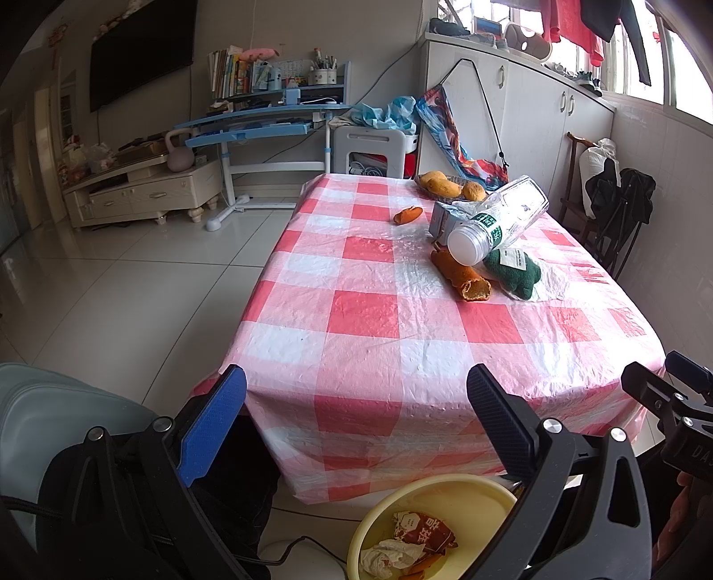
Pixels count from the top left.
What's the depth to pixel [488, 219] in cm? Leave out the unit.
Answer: 24.4
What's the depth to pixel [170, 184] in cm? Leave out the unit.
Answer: 117.8
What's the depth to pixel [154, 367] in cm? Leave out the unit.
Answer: 62.4
